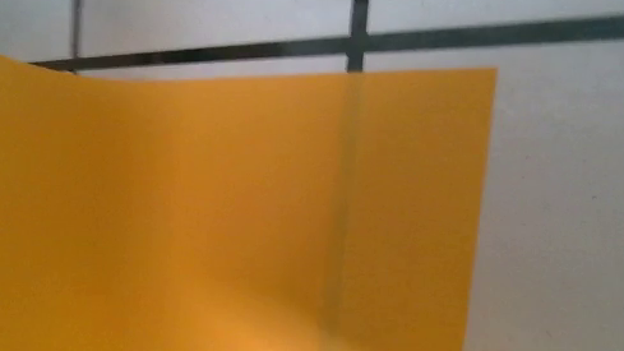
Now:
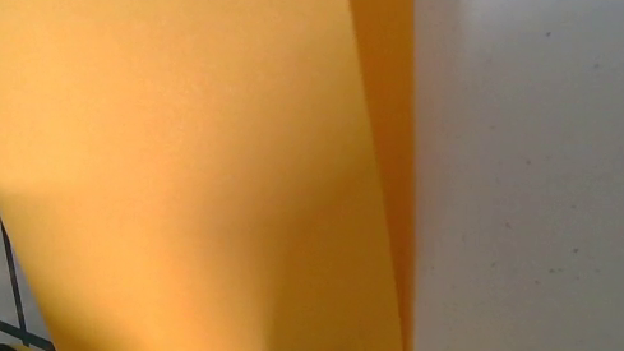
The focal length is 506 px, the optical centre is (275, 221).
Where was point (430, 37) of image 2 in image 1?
[500, 179]
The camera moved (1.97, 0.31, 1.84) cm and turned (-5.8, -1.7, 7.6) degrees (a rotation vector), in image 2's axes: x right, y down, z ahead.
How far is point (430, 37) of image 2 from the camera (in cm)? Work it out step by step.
Same point in image 1: (500, 179)
Lens distortion: small
Without the rotation = (500, 179) rotated by (5.8, 1.7, -7.6) degrees = (511, 94)
Shift in x = 511 − 430 = 81 px
Pixels from centre = 511 − 275 = 236 px
Depth = (focal length × move right − pixels from centre × move ahead) ÷ shift = (506 × 1.97 − 236 × 1.84) ÷ 81 = (996.82 − 434.24) ÷ 81 = 562.58 ÷ 81 = 6.9 cm
